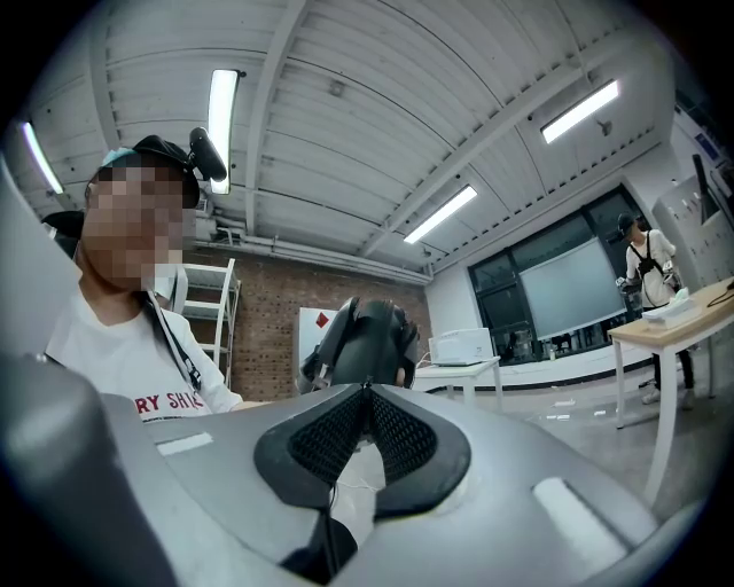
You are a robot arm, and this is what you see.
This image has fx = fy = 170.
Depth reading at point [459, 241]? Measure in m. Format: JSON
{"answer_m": 3.13}
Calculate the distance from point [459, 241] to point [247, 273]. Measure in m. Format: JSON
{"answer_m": 3.78}
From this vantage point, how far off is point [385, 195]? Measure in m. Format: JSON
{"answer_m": 2.14}
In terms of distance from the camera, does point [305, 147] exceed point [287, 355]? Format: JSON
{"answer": false}
